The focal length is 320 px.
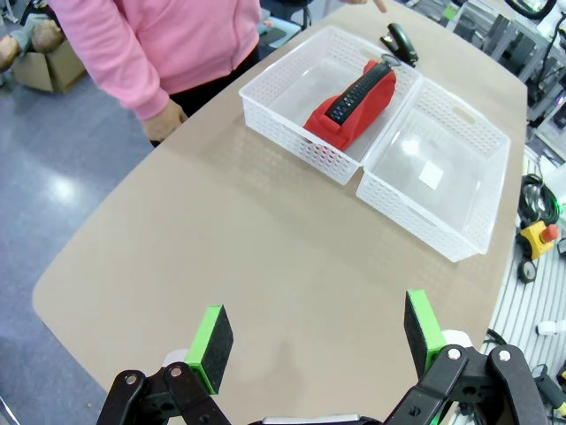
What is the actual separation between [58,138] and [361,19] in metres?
1.724

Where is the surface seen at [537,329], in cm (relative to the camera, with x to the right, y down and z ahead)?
(60.2, 26.7, 55.9)

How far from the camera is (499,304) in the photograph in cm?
58.1

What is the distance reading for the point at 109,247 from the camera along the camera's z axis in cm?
40.3

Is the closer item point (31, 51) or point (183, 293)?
point (183, 293)

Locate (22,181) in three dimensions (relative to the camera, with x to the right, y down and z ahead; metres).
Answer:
(-1.484, -0.202, 1.380)

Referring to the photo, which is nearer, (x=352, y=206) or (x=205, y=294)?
(x=205, y=294)

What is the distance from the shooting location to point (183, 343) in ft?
1.197

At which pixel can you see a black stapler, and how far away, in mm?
(397,42), 643 mm

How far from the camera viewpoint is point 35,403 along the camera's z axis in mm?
937

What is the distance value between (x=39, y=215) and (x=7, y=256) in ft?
0.950

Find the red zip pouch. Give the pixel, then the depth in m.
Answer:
(354, 104), 0.436 m

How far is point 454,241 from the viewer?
1.355 ft

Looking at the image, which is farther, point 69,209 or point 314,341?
point 69,209

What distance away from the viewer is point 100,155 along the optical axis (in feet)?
4.913

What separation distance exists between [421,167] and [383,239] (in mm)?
167

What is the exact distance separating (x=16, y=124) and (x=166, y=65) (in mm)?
1874

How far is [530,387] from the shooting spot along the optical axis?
6.3 centimetres

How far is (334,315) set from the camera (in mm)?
404
